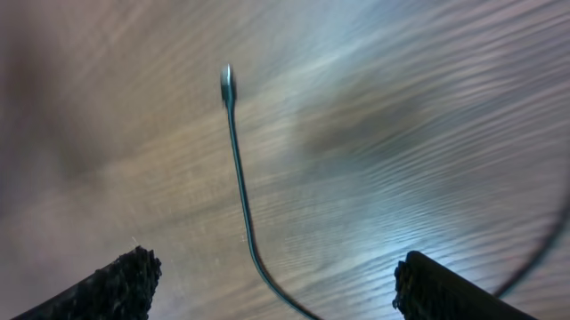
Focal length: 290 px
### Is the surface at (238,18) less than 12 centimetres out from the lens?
nope

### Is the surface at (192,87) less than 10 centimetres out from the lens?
nope

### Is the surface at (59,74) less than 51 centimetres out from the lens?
yep

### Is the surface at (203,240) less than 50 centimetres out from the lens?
yep

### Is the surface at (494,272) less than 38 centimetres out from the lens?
yep

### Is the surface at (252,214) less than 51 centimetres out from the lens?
yep

